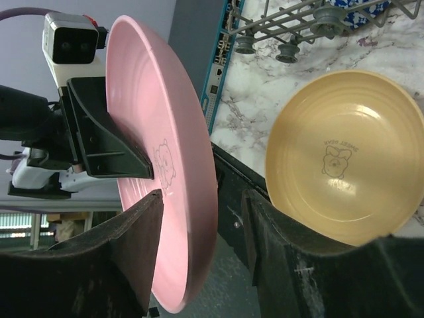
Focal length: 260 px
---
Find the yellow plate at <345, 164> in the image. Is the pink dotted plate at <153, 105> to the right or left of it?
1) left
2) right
1

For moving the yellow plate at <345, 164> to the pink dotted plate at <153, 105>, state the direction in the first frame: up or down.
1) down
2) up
2

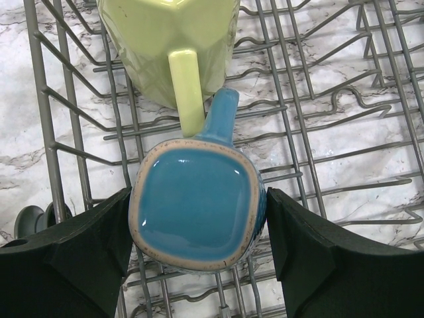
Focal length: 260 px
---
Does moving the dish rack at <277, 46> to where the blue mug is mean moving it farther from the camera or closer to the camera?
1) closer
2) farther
1

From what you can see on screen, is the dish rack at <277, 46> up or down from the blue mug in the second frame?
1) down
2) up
2

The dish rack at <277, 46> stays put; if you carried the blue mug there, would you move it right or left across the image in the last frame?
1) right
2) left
1

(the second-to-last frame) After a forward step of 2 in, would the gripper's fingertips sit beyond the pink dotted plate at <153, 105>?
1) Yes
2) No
2

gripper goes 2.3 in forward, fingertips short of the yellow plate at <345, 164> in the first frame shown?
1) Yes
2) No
1

